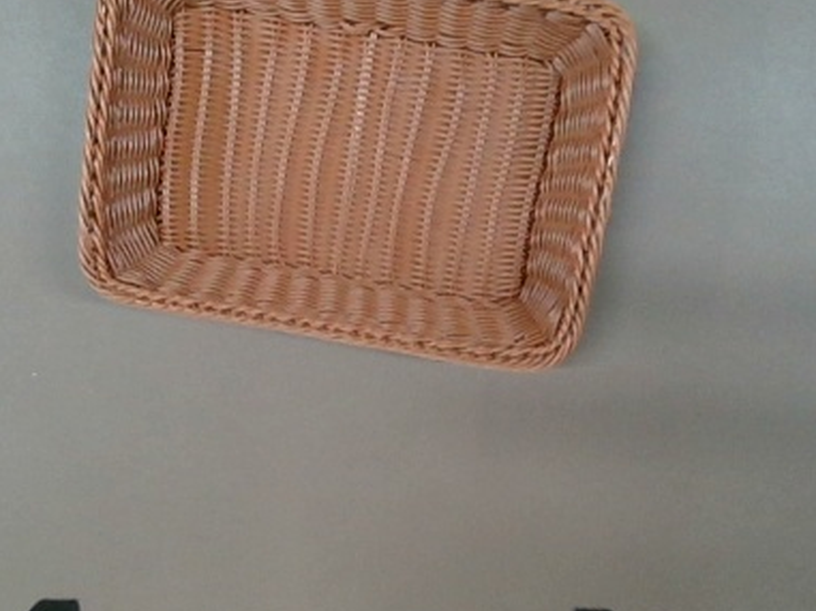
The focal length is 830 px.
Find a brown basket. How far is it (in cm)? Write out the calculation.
Position in the image: (345, 146)
Endpoints: (90, 101), (611, 193)
Size in the image = √((611 − 90)² + (193 − 101)²) = 529 px
True size ≈ 34.4 cm
Depth = focal length × true size ÷ size in the image = 830 × 34.4 ÷ 529 = 54.0 cm
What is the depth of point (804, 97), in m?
0.59
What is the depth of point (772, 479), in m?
0.64
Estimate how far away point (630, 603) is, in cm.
66.8
